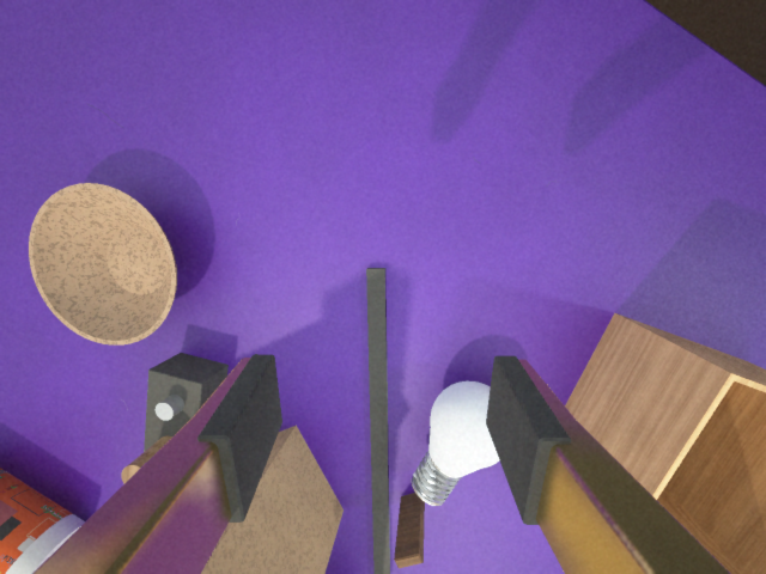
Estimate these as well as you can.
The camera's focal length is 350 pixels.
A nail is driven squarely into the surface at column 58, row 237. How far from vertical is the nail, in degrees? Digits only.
50
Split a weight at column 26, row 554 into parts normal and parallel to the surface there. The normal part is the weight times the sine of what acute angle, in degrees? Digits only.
36
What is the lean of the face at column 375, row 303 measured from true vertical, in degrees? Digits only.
90
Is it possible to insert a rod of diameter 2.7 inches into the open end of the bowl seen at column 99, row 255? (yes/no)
Yes.
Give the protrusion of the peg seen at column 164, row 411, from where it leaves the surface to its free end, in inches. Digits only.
0.4
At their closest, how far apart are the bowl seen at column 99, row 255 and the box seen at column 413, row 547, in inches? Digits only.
8.2
